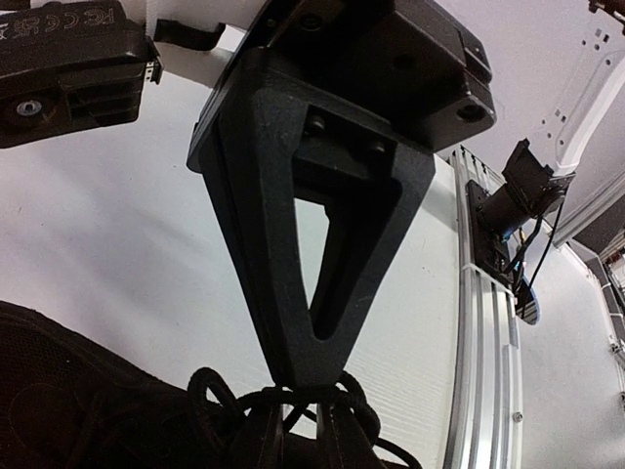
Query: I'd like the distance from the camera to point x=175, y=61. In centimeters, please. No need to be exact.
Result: Looks like 10 cm.
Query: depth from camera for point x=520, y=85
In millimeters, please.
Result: 457 mm from the camera.
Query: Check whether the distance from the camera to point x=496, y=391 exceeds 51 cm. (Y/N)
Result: N.
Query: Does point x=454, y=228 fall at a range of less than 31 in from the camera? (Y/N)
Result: Y.
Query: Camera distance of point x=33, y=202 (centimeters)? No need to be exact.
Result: Estimated at 19 cm.
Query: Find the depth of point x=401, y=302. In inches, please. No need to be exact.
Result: Point x=401, y=302 sits about 12 in away.
